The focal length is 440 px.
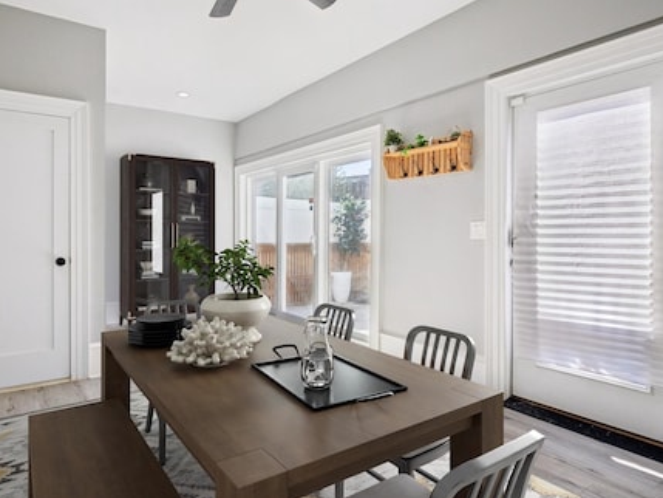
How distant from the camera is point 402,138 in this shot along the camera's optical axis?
11.8 ft

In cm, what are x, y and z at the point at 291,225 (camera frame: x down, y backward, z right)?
(-30, -528, -51)

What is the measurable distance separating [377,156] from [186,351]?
2.77 m

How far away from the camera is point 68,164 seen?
3.12m

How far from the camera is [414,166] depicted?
3415 mm

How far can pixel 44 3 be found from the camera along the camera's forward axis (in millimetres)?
2815

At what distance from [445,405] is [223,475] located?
655mm

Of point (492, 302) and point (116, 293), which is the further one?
point (116, 293)

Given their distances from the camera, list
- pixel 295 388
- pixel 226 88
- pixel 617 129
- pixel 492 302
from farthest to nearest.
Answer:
pixel 226 88 > pixel 492 302 > pixel 617 129 > pixel 295 388

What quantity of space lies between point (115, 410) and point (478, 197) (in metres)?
2.53

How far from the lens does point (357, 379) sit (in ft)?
4.73

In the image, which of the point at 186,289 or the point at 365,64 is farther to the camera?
the point at 186,289

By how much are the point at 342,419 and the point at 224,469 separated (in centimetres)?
36

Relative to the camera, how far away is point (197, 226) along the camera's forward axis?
5333 millimetres

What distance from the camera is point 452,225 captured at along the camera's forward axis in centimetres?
328

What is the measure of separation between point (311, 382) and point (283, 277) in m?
4.16

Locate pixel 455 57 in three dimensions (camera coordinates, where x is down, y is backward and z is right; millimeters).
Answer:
(-1345, -3153, 849)

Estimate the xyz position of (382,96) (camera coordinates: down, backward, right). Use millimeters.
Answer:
(-1286, -3726, 410)

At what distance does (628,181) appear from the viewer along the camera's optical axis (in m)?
2.53

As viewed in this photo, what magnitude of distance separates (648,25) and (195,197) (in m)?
4.45

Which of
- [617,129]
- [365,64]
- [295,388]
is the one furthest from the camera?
[365,64]

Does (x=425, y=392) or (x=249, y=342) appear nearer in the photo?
(x=425, y=392)

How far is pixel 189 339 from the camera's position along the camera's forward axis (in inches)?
59.5
